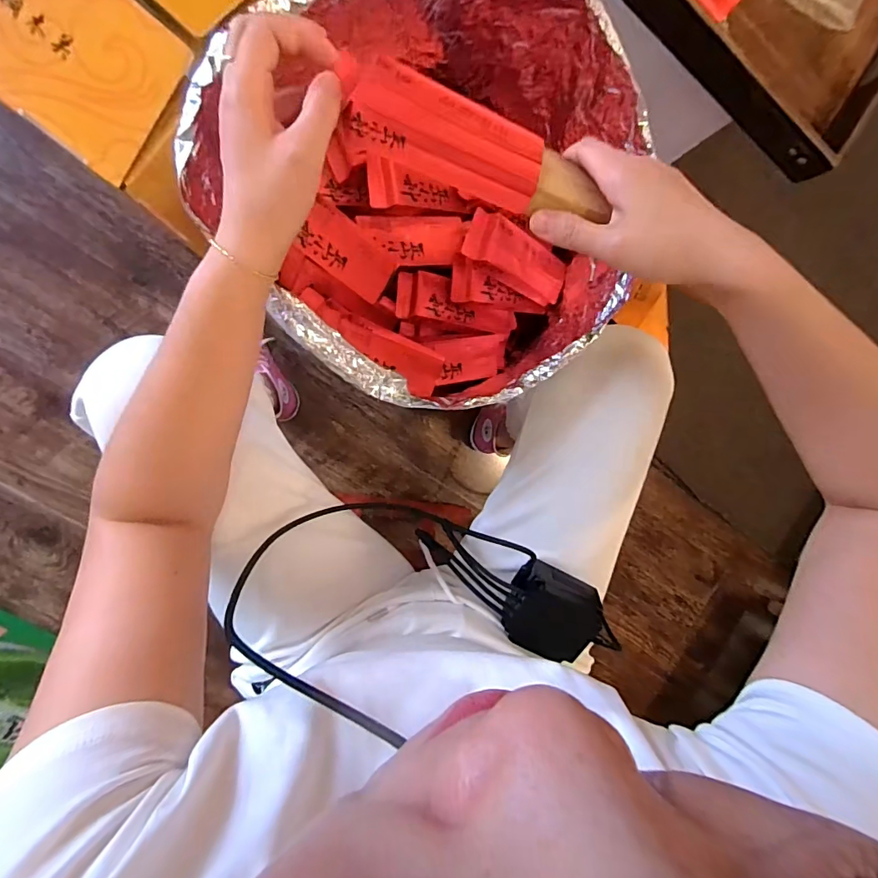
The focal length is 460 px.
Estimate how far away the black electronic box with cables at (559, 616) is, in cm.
46.4
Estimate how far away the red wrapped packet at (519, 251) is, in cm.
52.5
